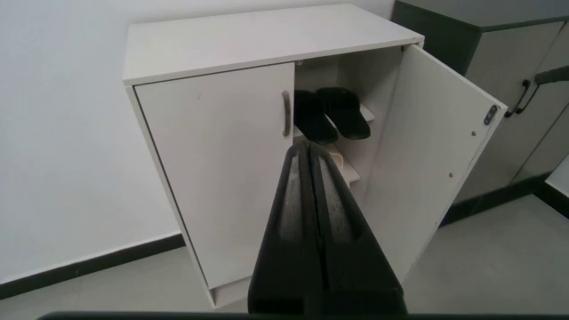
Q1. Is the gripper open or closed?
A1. The gripper looks closed.

Q2. i need the depth for the door at (x=436, y=152)
I need it in centimeters. Roughly is fine.
A2. 62

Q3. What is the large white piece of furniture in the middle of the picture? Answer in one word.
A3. Cabinet

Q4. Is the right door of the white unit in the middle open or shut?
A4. The right door is open.

